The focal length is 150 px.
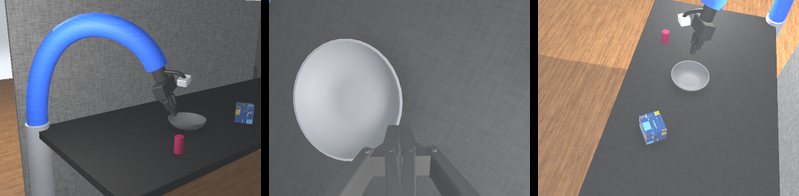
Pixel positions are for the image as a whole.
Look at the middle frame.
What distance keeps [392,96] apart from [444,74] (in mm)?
70

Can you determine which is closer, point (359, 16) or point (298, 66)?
point (359, 16)

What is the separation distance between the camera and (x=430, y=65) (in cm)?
18.9

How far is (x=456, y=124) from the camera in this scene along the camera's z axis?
7.33 inches

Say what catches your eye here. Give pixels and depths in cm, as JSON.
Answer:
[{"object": "bowl", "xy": [346, 98], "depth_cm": 21.4}]

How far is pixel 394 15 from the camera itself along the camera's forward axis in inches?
7.70

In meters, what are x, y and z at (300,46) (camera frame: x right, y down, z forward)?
(-0.152, -0.079, 0.232)

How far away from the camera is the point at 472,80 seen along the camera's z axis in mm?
179

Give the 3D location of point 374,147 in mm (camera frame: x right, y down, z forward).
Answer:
(-31, 60, 183)

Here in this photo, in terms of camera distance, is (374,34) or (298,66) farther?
(298,66)

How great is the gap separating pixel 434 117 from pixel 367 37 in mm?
140

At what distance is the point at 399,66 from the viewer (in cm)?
19.8

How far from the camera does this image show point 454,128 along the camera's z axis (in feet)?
0.61

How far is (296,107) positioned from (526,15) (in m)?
0.29

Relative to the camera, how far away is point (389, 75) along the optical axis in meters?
0.18

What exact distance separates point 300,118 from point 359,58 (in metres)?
0.11

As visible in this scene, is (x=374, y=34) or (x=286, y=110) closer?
(x=374, y=34)

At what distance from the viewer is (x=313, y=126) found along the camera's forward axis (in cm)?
20.5
